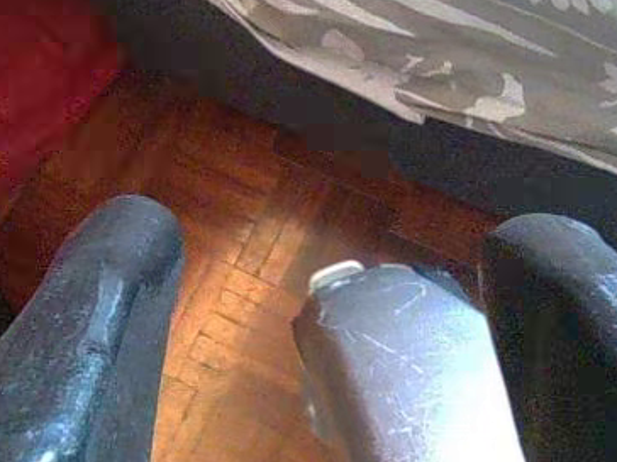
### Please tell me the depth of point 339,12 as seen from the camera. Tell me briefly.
By my estimate, point 339,12 is 42.3 centimetres from the camera.

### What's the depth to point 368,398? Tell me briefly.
The depth of point 368,398 is 16.7 centimetres.

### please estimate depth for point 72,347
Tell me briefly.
The camera is separated from point 72,347 by 6.3 centimetres.

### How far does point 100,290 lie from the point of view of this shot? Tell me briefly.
Point 100,290 is at a depth of 7.1 centimetres.

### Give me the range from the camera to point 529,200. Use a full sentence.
In this image, the depth of point 529,200 is roughly 56.3 centimetres.

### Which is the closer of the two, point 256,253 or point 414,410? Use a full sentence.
Of point 256,253 and point 414,410, nearest the camera position is point 414,410.

